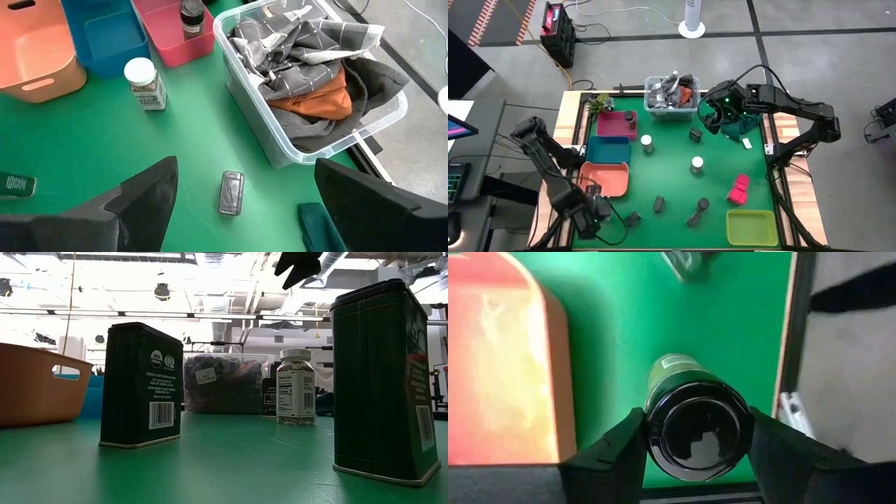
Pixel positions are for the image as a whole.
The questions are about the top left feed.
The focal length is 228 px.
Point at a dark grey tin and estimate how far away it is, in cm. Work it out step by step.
Pixel: (231, 192)
Opposite edges: (228, 215), (234, 171)
Span in pixels = sqrt((234 - 228)^2 + (215 - 171)^2) = 44 px
True span ≈ 5.8 cm
Distance from the camera = focal length * true span / span in pixels = 228 * 5.8 / 44 = 30.1 cm
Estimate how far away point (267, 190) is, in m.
0.40
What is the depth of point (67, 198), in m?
0.38
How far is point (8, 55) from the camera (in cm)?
44.4
